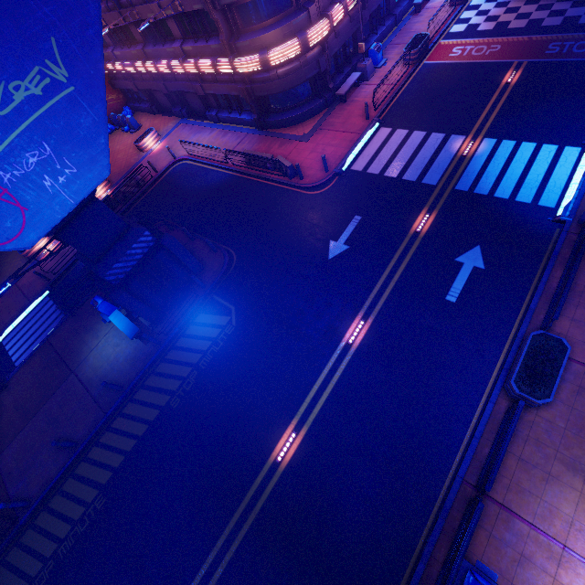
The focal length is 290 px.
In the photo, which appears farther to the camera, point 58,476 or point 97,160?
point 58,476

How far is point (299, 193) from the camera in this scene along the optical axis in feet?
56.9

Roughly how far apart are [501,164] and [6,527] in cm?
2727

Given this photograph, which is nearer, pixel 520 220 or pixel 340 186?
pixel 520 220

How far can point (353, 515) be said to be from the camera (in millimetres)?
9188

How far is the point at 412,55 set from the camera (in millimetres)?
19516

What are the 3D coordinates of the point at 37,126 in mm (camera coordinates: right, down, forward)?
(-6465, -4199, 7402)

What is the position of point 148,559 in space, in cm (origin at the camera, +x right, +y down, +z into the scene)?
(-507, 942, 1030)

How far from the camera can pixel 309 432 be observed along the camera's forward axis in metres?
10.8

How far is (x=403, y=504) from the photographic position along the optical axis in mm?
8961

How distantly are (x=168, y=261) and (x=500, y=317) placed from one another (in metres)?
14.6

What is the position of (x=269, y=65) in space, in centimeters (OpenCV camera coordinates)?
(-136, -1323, 1703)

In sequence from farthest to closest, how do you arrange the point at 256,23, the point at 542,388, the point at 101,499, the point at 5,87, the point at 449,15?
1. the point at 449,15
2. the point at 256,23
3. the point at 101,499
4. the point at 542,388
5. the point at 5,87

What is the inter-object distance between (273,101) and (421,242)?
14880 millimetres

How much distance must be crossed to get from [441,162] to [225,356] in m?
14.7

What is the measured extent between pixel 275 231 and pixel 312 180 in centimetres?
394

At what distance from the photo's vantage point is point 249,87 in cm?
1909

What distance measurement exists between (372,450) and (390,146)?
51.7 ft

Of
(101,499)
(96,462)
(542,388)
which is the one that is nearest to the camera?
(542,388)

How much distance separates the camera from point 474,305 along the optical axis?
36.7 feet

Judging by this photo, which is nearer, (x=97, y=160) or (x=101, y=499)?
(x=97, y=160)

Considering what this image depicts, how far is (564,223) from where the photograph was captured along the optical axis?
11664 mm

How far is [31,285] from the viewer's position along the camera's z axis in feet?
68.2
